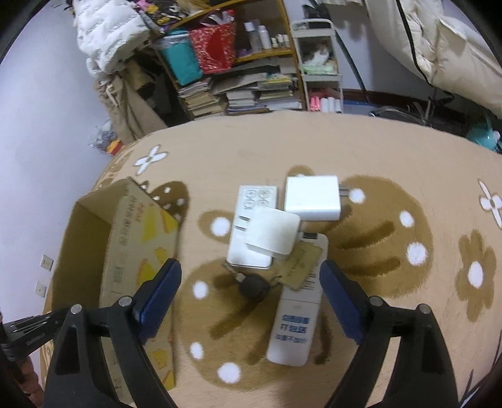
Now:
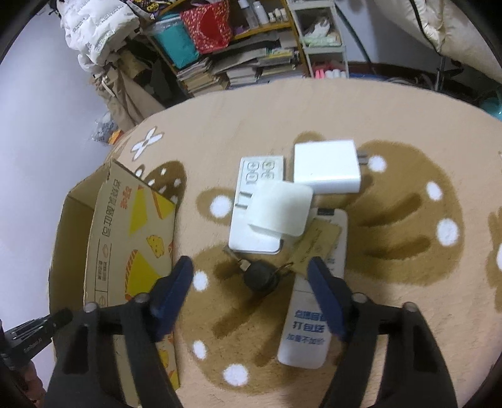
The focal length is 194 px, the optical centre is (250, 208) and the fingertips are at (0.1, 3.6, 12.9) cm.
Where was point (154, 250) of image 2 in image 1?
[159, 260]
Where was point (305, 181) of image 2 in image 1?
[294, 209]
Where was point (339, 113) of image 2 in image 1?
[328, 148]
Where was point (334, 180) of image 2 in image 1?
[318, 210]
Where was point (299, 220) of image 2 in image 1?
[288, 242]
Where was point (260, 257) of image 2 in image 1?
[253, 271]
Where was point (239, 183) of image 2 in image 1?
[238, 208]
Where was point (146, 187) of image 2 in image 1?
[156, 205]
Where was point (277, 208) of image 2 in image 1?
[270, 231]
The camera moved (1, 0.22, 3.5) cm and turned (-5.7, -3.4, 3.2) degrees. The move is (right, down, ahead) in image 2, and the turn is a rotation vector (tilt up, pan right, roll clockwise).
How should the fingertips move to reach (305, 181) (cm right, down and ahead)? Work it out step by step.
Match in image 1: (294, 209)
Lens distortion: small
With the camera's turn undone = (294, 209) rotated by (5.7, 3.4, -3.2) degrees = (306, 187)
Parallax in y = 187 - 181 = 6 px, too small to triangulate
Depth: about 16.6 cm
Right of the camera: about 4.9 cm
Down from the camera: about -2.4 cm
From the fingertips = (right, down, depth) - fingertips = (4.9, -2.4, 16.6) - (0.1, 3.6, 12.9) = (4.8, -6.0, 3.7) cm
Between the fingers? no
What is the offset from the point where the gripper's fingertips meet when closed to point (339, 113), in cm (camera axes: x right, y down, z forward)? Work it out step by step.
Match in image 1: (328, 148)
Lens distortion: too large to triangulate
Depth: about 21.4 cm
Right of the camera: about 11.8 cm
Down from the camera: about -12.6 cm
From the fingertips = (right, down, depth) - fingertips = (11.8, -12.6, 21.4) - (0.1, 3.6, 12.9) = (11.7, -16.2, 8.5) cm
Between the fingers? no
